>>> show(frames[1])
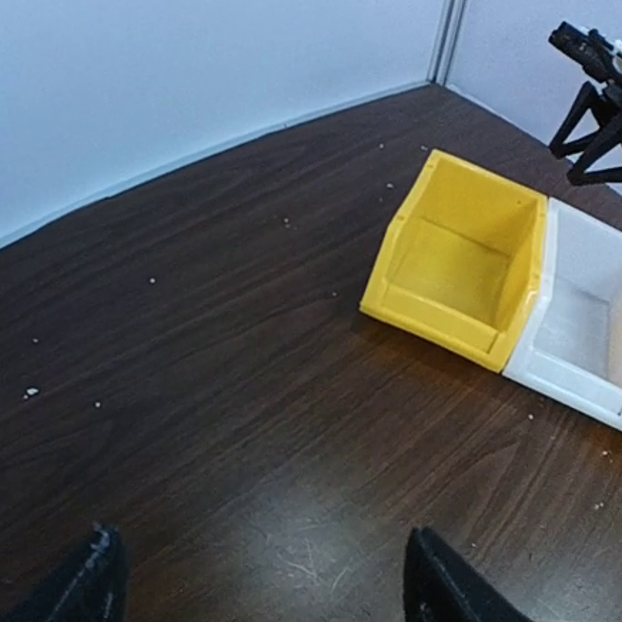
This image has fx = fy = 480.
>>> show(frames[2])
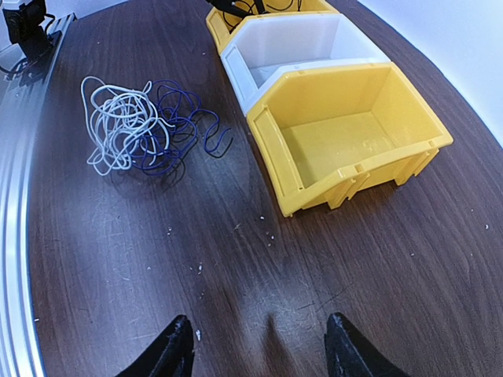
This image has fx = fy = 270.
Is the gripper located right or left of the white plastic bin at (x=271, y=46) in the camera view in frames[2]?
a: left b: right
a
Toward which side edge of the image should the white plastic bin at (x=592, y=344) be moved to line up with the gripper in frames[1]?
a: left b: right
a
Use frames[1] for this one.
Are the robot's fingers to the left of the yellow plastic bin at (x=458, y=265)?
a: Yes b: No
a
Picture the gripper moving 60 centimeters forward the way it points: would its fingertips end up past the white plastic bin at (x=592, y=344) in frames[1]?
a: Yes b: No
a
